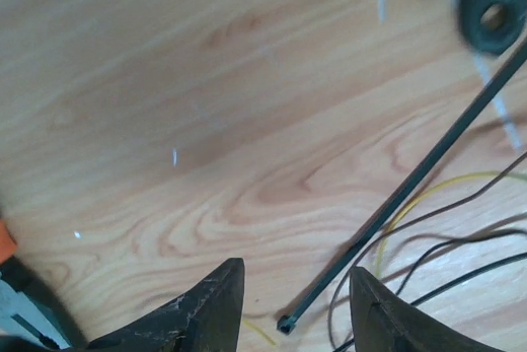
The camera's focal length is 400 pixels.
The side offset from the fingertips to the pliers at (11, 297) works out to 5.3 in to the left.
